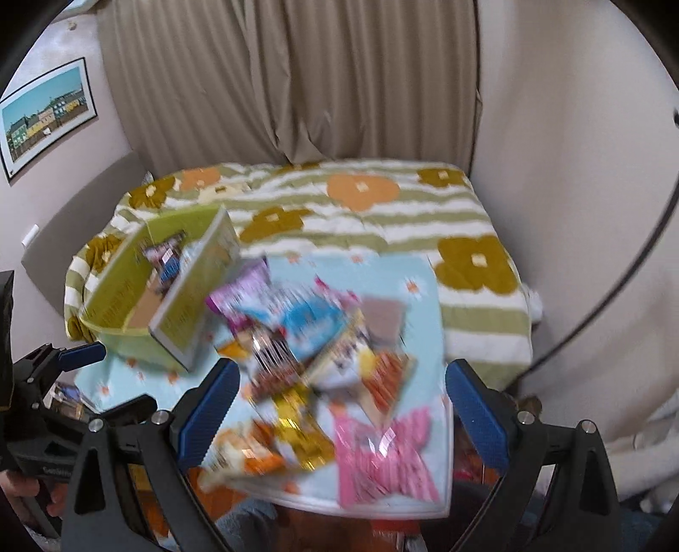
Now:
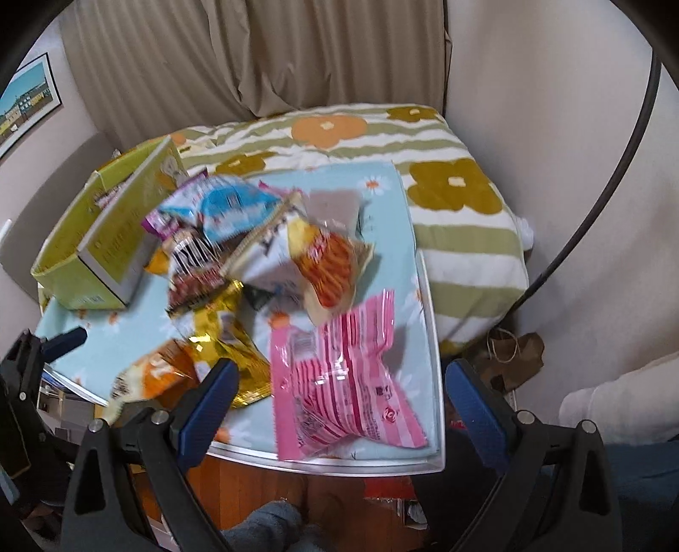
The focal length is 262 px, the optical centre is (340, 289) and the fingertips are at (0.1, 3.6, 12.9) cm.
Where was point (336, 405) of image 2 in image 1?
[388, 478]
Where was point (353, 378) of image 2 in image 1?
[400, 462]
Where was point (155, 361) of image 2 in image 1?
[252, 445]
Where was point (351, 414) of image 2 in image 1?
[397, 483]
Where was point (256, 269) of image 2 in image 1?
[332, 381]
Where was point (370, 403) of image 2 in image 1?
[408, 476]
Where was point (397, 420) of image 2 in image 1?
[423, 485]
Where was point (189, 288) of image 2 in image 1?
[269, 385]
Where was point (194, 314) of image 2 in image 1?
[275, 404]
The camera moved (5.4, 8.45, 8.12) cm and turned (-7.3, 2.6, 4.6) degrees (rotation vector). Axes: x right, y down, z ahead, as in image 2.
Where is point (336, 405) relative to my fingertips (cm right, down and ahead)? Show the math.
In image 1: (388, 478)
Lens distortion: too large to triangulate
Depth by eye ~ 15.0 cm
Right of the camera ~ -0.3 cm
Down from the camera ~ 7.1 cm
From the fingertips = (right, down, depth) - fingertips = (-0.3, 7.1, 15.0) - (0.1, 3.6, 12.9) = (-0.4, 3.5, 2.1) cm
Between the fingers? no
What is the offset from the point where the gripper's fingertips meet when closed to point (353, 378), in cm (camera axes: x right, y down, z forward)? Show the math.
In image 1: (400, 462)
Lens distortion: too large to triangulate
Depth by eye ~ 15.5 cm
Right of the camera ~ 0.8 cm
Down from the camera ~ 5.5 cm
From the fingertips = (right, down, depth) - fingertips = (0.8, 5.5, 15.5) - (0.1, 3.6, 12.9) = (0.7, 1.9, 2.6) cm
Between the fingers? no
